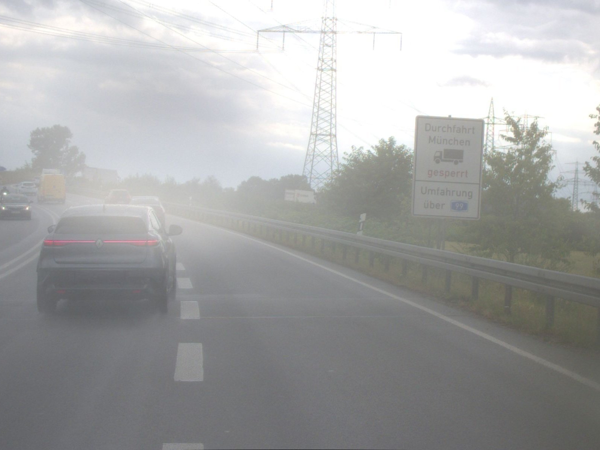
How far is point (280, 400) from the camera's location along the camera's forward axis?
33.4 ft

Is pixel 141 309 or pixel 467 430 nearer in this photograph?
pixel 467 430

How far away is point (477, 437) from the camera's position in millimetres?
8552

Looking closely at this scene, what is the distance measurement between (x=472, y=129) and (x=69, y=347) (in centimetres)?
1727

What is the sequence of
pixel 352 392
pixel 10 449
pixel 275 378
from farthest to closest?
pixel 275 378
pixel 352 392
pixel 10 449

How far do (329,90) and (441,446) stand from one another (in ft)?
70.8

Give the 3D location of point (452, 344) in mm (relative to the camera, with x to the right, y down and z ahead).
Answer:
(1683, 1319, 14247)

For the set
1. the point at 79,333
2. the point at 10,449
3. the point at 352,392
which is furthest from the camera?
the point at 79,333

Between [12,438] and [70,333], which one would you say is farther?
[70,333]

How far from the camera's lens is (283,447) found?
26.9ft

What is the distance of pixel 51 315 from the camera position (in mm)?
16033

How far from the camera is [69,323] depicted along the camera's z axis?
631 inches

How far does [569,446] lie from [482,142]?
70.7ft

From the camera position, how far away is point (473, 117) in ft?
97.7

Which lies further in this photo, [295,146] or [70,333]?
[295,146]

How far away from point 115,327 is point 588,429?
8252 mm

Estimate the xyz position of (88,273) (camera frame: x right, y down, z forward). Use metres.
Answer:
(-2.65, 0.60, 16.07)

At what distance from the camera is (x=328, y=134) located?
2941cm

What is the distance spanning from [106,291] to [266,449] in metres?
8.19

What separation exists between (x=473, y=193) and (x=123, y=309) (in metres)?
14.8

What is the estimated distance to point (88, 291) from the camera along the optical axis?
1602 cm

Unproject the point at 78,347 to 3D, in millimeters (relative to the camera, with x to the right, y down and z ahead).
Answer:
(-2381, 1307, 13789)

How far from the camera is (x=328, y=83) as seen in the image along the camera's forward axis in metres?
29.4
